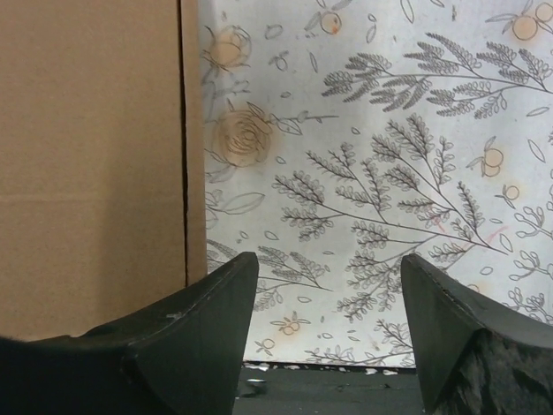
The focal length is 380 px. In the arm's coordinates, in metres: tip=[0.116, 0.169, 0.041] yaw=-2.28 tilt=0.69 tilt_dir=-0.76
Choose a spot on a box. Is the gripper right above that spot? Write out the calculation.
Box: pixel (78, 174)
Where the gripper would land: (326, 238)
Gap right in the picture ≈ -0.111 m
Gap up in the picture ≈ 0.034 m
Picture right, in the arm's axes = (cos(yaw), sin(yaw)) = (cos(-2.28), sin(-2.28)) = (-0.651, -0.759)
Picture up, in the arm's axes = (-sin(yaw), cos(yaw)) = (0.759, -0.651)
Move = gap right × picture right + gap up × picture up = -0.111 × (-0.651, -0.759) + 0.034 × (0.759, -0.651) = (0.098, 0.062) m
New position = tip + move = (0.116, 0.169) + (0.098, 0.062) = (0.214, 0.231) m
Length of the move = √(0.098² + 0.062²) = 0.116 m
Lined up (within 0.02 m)? 0.116 ≥ 0.02, so no
